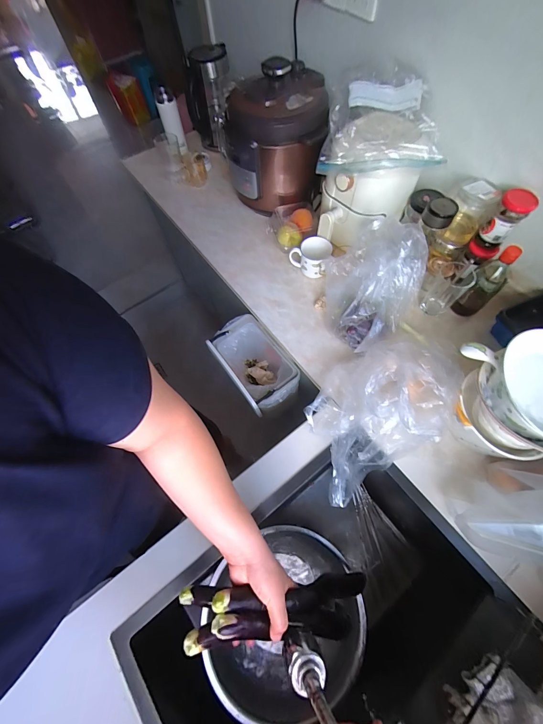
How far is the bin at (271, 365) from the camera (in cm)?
85.2
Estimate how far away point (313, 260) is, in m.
0.741
